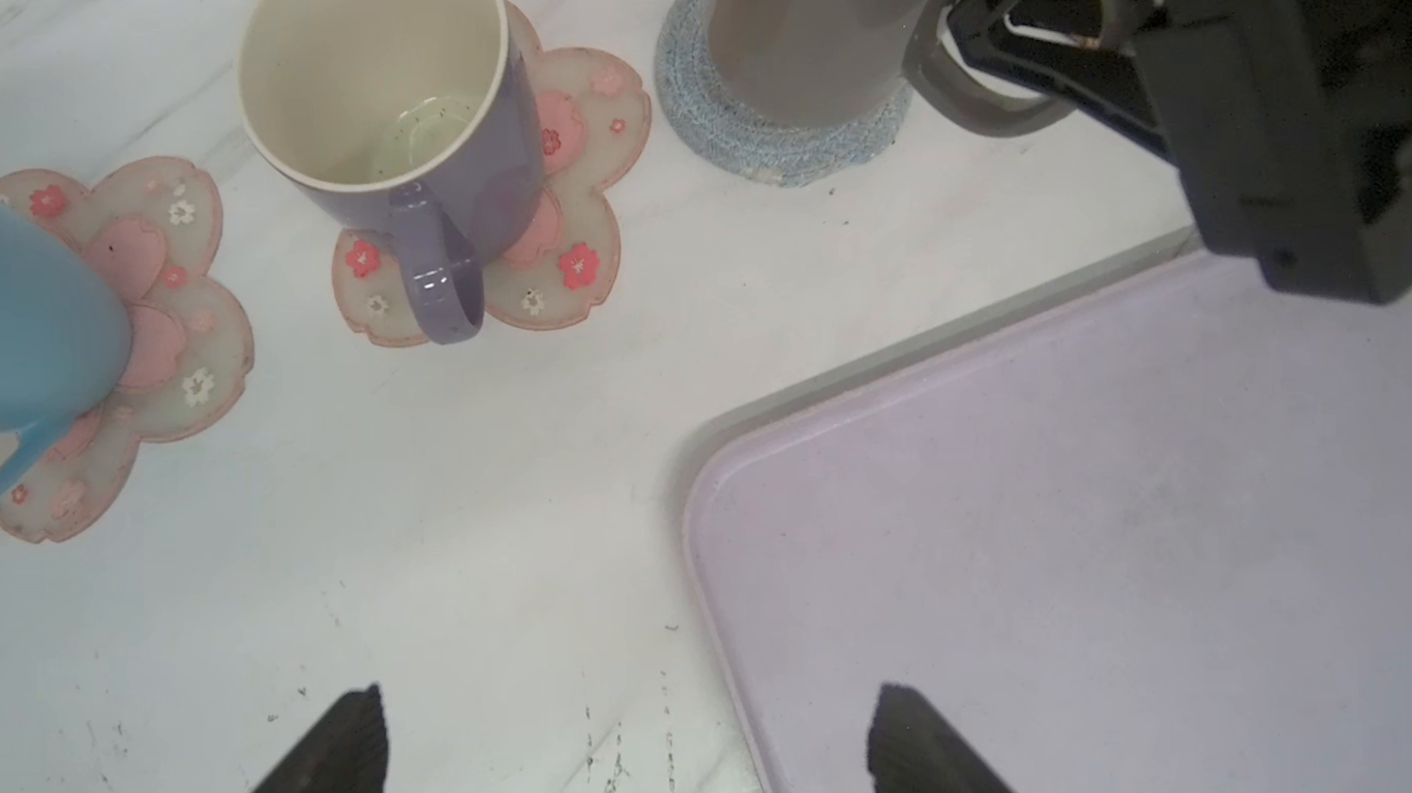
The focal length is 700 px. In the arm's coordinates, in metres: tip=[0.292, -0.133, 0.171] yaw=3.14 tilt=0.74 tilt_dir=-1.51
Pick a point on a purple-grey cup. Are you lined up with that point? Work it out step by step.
Purple-grey cup: pixel (388, 101)
Spot straight below the gripper: (659, 616)
Error right in the image ≈ -0.107 m
Error up in the image ≈ 0.187 m
Image right, in the arm's axes = (cos(yaw), sin(yaw)) = (cos(3.14), sin(3.14)) = (-1.000, 0.002)
Image up, in the arm's axes = (-sin(yaw), cos(yaw)) = (-0.002, -1.000)
Move = error right * image right + error up * image up = -0.107 * (-1.000, 0.002) + 0.187 * (-0.002, -1.000) = (0.107, -0.187) m
New position = tip + move = (0.292, -0.133) + (0.107, -0.187) = (0.399, -0.320) m
Distance to move = sqrt(0.107^2 + (-0.187)^2) = 0.215 m
Lined up (within 0.02 m)? 0.215 >= 0.02, so no
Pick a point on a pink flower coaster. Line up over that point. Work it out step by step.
Pink flower coaster: pixel (140, 226)
Spot straight below the gripper: (659, 616)
Error right in the image ≈ -0.223 m
Error up in the image ≈ 0.149 m
Image right, in the arm's axes = (cos(yaw), sin(yaw)) = (cos(3.14), sin(3.14)) = (-1.000, 0.002)
Image up, in the arm's axes = (-sin(yaw), cos(yaw)) = (-0.002, -1.000)
Move = error right * image right + error up * image up = -0.223 * (-1.000, 0.002) + 0.149 * (-0.002, -1.000) = (0.223, -0.149) m
New position = tip + move = (0.292, -0.133) + (0.223, -0.149) = (0.515, -0.282) m
Distance to move = sqrt(0.223^2 + (-0.149)^2) = 0.268 m
Lined up already (within 0.02 m)? 0.268 >= 0.02, so no
